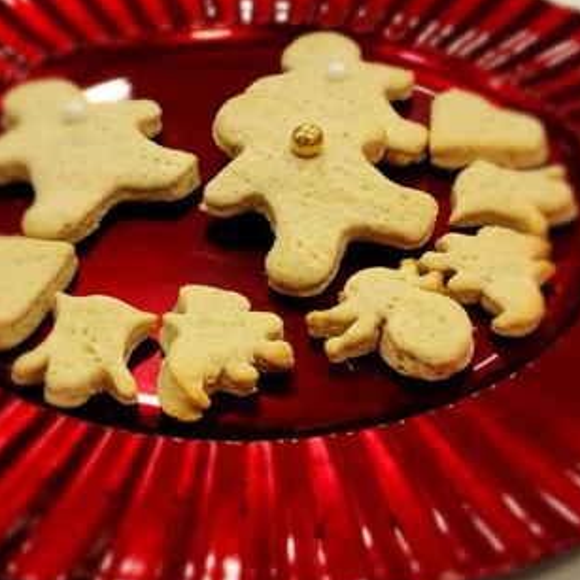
Tell me the distance from the camera to the beige cookie at column 82, row 157. (in mm)
551 mm

Jaw opening for the teddy bear cookie at column 310, row 182? (in mm)
72 mm

For this image, determine the depth of the teddy bear cookie at column 310, row 182. (in mm)
541 mm

depth of the red plate
(in mm)
482 mm

